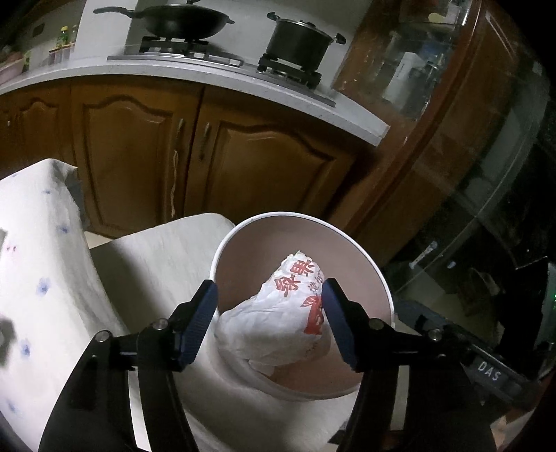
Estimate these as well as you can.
camera distance point (328, 96) minus point (410, 195):
7in
lens-to-point (256, 376) distance:
5in
larger camera distance point (325, 285) or point (367, 276):
point (367, 276)
